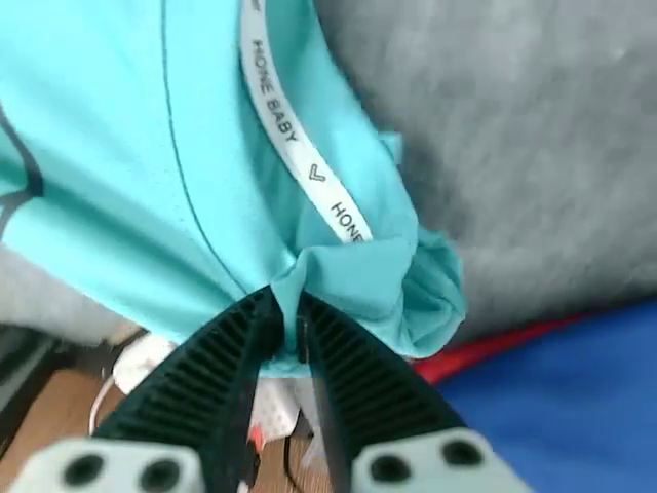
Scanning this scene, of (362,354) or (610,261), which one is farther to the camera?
(610,261)

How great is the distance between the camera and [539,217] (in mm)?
168

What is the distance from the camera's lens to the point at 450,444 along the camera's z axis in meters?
0.078

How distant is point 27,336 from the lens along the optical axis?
284 millimetres

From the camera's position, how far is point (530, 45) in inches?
5.15

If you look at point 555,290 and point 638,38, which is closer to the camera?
point 638,38

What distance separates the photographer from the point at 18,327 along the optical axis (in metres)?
0.285

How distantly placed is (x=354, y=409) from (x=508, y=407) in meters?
0.121

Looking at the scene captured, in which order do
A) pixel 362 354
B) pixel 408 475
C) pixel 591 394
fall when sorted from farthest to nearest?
pixel 591 394 → pixel 362 354 → pixel 408 475

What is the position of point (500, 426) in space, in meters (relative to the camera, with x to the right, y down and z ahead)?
(0.070, 0.073, 0.183)

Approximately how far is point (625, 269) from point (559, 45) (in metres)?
0.093

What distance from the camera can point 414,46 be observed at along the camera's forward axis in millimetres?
136

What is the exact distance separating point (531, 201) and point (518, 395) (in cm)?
7.8

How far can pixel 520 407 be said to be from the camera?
183mm

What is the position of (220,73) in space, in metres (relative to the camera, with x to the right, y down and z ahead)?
(-0.027, -0.043, 0.122)

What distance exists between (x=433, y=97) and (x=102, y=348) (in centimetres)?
24.2

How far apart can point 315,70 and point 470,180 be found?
0.220 feet

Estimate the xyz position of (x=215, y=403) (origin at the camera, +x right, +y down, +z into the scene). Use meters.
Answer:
(-0.021, 0.031, 0.090)

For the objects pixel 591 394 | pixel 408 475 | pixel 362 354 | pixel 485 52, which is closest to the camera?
pixel 408 475

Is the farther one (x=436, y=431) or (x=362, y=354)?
(x=362, y=354)

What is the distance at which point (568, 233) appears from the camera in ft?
0.559

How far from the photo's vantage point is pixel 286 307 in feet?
0.427

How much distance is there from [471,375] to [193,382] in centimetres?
14.3
